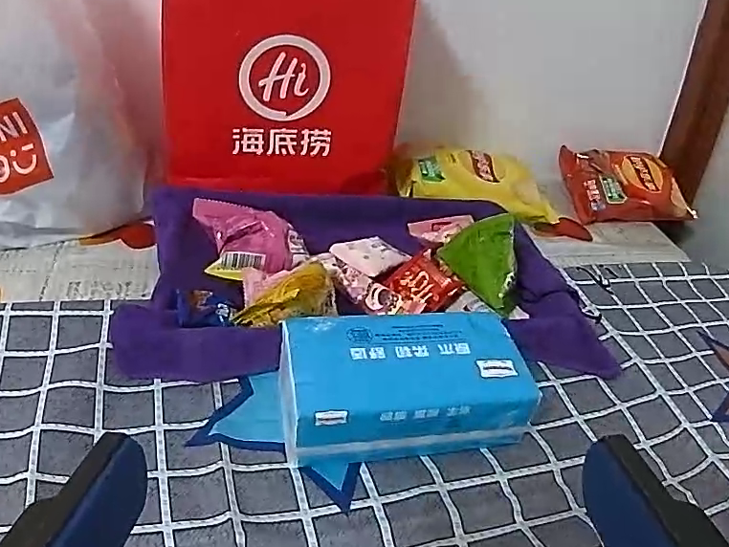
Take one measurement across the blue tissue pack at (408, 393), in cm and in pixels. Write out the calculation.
Actual size: about 9.1 cm
Edges: (405, 316), (412, 455)
Size in pixels = sqrt((412 - 405)^2 + (455 - 316)^2) = 139 px
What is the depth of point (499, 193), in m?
0.65
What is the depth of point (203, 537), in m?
0.30
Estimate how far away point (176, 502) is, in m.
0.32
